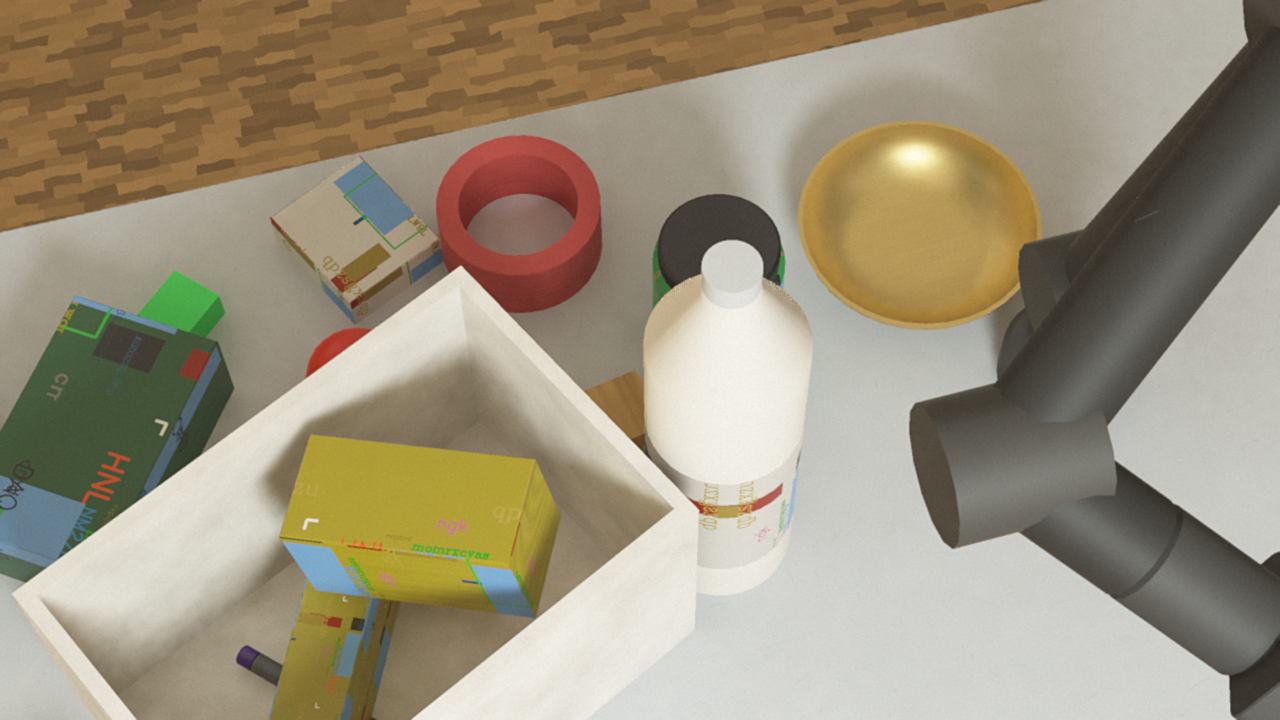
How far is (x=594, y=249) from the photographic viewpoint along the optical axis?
1.452 m

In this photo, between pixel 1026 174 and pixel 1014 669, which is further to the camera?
pixel 1026 174

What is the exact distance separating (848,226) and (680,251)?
0.560 ft

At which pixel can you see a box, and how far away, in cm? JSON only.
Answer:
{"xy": [101, 428], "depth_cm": 135.4}

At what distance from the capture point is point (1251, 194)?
91.8cm

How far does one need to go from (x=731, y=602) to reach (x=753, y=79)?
0.381 metres

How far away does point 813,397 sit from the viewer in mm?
1430

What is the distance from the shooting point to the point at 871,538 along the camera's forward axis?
1.384m

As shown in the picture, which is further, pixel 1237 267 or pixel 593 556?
pixel 1237 267

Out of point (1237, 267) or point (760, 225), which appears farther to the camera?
point (1237, 267)

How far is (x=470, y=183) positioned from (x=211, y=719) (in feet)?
1.231

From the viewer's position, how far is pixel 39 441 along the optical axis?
1.350m

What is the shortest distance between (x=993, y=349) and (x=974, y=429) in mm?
520

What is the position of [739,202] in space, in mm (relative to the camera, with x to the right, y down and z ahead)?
(60, -95, 1372)

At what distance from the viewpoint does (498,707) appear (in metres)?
1.205

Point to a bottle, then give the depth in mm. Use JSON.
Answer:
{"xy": [729, 411], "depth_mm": 1160}

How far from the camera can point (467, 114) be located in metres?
2.554

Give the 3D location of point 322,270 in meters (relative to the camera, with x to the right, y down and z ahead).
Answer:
(-0.201, -0.057, 1.444)

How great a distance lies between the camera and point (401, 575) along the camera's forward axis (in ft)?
4.035
